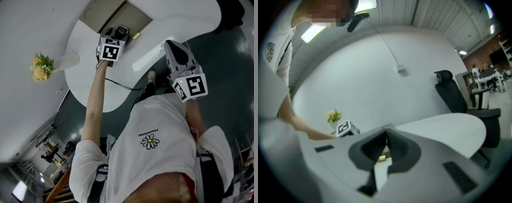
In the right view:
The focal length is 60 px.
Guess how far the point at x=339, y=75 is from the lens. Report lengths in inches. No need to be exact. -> Somewhere near 26 inches.
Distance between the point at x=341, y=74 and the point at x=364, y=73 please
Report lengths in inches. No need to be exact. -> approx 14 inches
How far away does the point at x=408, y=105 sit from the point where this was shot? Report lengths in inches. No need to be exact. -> Somewhere near 25 inches.
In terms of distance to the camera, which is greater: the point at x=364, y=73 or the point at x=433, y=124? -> That would be the point at x=364, y=73.
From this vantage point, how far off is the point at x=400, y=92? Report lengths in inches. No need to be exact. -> Around 25 inches.
